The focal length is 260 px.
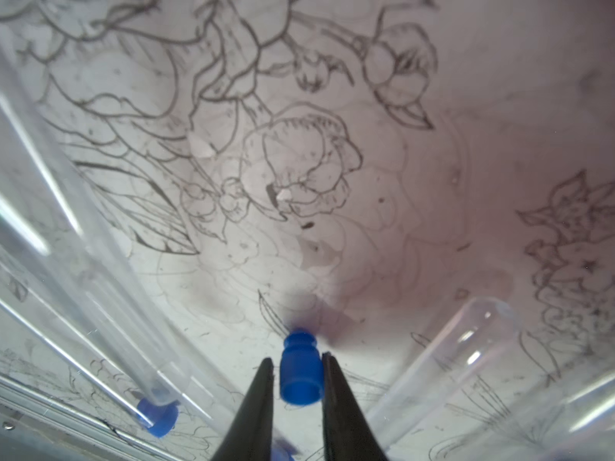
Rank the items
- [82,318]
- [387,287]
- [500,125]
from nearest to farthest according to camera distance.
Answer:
[500,125]
[387,287]
[82,318]

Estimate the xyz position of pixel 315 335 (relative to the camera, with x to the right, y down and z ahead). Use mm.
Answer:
(3, 38, 101)

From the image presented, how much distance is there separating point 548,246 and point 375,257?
0.142 ft

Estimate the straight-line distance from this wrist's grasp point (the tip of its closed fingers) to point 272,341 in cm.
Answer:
1.8

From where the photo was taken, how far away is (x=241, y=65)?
0.057 m

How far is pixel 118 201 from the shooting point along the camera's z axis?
8.1 centimetres

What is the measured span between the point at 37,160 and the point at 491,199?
131 mm

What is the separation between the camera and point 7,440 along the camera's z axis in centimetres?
24.9

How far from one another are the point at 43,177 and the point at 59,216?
14 millimetres

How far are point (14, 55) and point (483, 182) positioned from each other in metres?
0.120

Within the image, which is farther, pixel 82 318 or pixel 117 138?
pixel 82 318

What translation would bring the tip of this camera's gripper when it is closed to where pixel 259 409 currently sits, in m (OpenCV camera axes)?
(-0.010, -0.004, -0.026)

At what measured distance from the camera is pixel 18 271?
10.8 centimetres

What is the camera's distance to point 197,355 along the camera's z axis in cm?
12.2

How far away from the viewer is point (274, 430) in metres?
0.151

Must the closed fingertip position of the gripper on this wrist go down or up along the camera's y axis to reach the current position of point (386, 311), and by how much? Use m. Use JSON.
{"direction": "up", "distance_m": 0.023}

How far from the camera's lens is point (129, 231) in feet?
0.286

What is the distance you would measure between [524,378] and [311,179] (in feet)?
0.336

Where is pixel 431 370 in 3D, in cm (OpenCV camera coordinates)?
(4.7, 5.0, 10.2)

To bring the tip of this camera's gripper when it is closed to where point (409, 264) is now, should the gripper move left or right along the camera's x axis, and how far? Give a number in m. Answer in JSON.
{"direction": "right", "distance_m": 0.033}

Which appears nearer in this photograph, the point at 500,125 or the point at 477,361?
the point at 500,125

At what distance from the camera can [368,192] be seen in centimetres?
6.8

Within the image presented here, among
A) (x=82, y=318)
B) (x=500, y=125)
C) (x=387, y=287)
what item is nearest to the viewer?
(x=500, y=125)

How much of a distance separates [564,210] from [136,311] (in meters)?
0.149

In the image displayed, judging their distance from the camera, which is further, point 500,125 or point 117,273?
point 117,273

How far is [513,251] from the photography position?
72mm

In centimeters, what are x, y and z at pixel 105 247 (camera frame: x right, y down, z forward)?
(-7.5, 0.6, 9.3)
